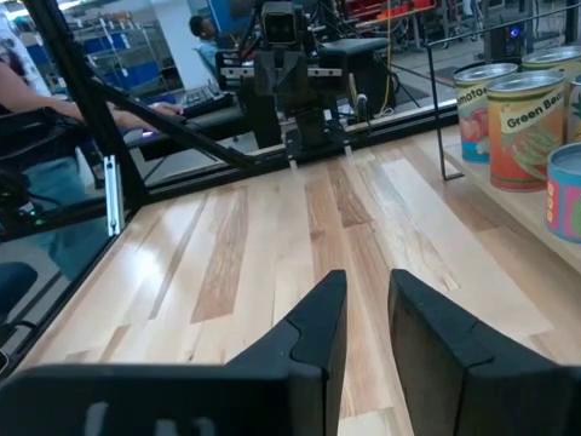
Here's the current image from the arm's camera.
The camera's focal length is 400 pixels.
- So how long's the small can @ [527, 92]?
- 0.109 m
